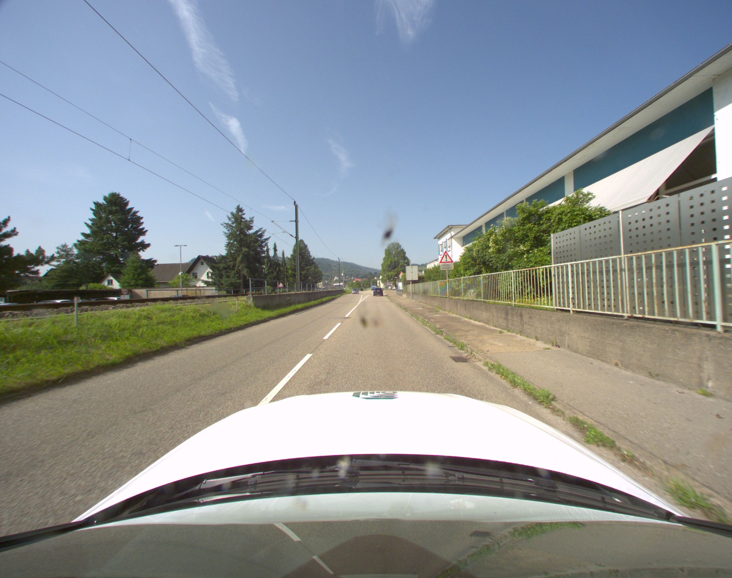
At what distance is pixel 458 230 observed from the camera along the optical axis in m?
32.0

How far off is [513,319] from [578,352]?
263cm

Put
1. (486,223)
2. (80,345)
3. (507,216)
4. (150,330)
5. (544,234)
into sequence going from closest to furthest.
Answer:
(80,345), (150,330), (544,234), (507,216), (486,223)

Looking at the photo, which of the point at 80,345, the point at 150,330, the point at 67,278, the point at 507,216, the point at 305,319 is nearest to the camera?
the point at 80,345

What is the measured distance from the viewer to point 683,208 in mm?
3868

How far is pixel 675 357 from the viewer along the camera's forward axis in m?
3.75

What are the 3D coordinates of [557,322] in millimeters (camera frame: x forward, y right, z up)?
(6180, 4216, -785)

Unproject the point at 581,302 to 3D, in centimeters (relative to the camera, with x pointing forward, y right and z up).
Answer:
(567, 434, -30)

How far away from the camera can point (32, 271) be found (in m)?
19.3

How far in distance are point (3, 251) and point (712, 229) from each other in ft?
104

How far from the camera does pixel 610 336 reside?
4774mm

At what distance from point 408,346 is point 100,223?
273ft

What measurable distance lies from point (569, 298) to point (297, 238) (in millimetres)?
25490

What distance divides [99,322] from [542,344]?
10981mm

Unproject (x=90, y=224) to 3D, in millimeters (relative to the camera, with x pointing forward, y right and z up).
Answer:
(60780, -62336, 13786)

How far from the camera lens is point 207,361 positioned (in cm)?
605

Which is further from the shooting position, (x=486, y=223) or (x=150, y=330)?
(x=486, y=223)

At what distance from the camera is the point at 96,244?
6105 cm

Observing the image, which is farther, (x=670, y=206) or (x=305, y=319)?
(x=305, y=319)

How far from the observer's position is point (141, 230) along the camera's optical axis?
67171 millimetres

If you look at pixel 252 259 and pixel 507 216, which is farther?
pixel 252 259

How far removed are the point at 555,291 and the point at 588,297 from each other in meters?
1.07

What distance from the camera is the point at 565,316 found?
587 cm
